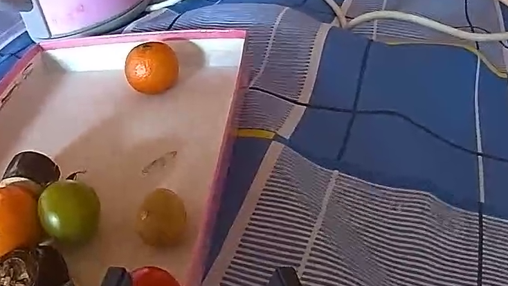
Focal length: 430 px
What's the distance from my viewpoint to the orange seen at <149, 63>, in centimeters? Leave out the unit. 28.8
Quick one: depth of the pink-rimmed tray, in centimeters? Leave out the unit. 31.2
What's the grasp width for the orange seen at <149, 63>, in centimeters? Leave out the unit. 3.8
So how far is the pink-rimmed tray seen at <68, 104> from the orange seen at <149, 63>, in centimeters? Leave out the unit. 7.3
